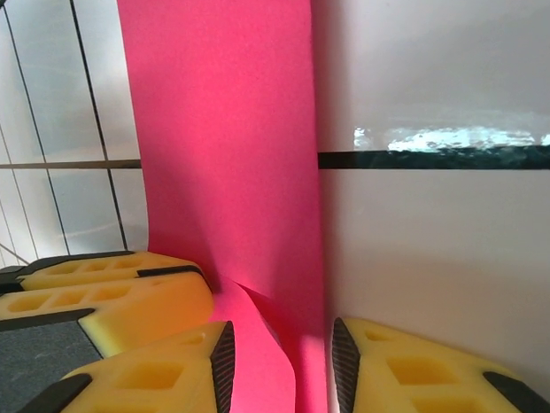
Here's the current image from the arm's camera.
Compared to pixel x=368, y=243, how much farther from the lens is the paper at x=233, y=152 in centimetres?
Answer: 2.2 cm
Compared to pixel x=306, y=64, how much farther from the lens is pixel x=195, y=75?
A. 19.1 cm
B. 2.8 cm
C. 5.3 cm
D. 10.0 cm
Answer: B.
Compared to pixel x=451, y=97, how much farther from the lens is pixel x=195, y=62?
A. 3.0 cm
B. 4.3 cm
Answer: B.
Compared to pixel x=352, y=60, how much farther from the lens is pixel x=197, y=140?
A. 4.0 cm
B. 6.6 cm
C. 2.5 cm
D. 1.5 cm
Answer: A.
